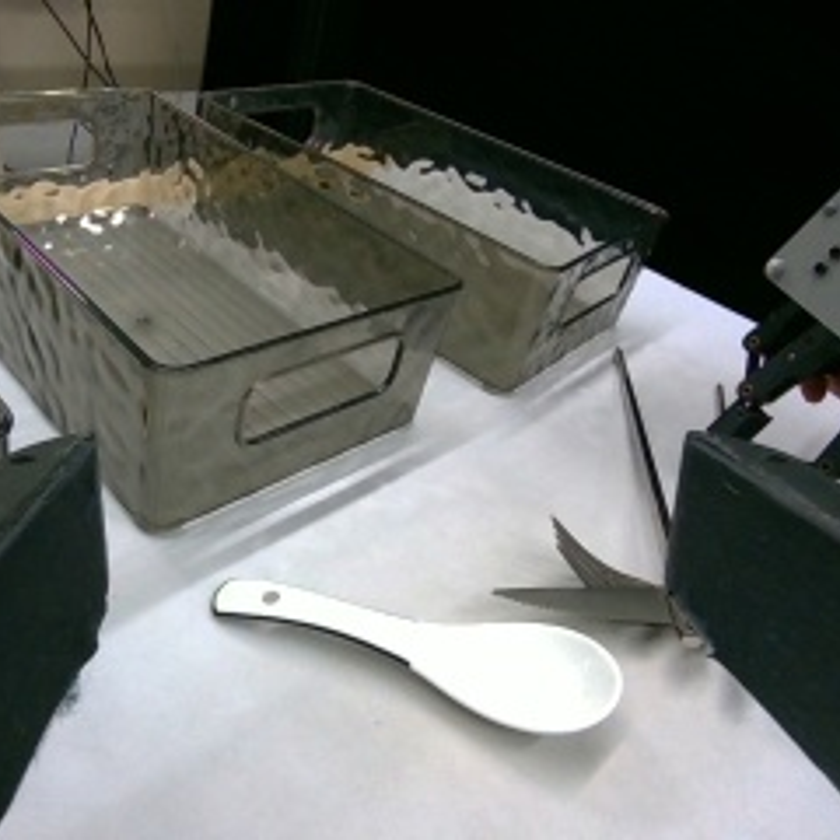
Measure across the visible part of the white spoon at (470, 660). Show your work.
Physical size ≈ 13.5 cm
Edges: (215, 597), (619, 698)
Size in pixels = √((619 − 215)² + (698 − 597)²) = 416 px
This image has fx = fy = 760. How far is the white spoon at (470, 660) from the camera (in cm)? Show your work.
Depth = focal length × physical size / size in pixels = 760 × 13.5 / 416 = 24.7 cm
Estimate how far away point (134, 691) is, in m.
0.232
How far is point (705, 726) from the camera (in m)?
0.261
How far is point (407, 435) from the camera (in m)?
0.362
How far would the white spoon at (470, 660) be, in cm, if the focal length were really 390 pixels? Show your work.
Depth = focal length × physical size / size in pixels = 390 × 13.5 / 416 = 12.7 cm
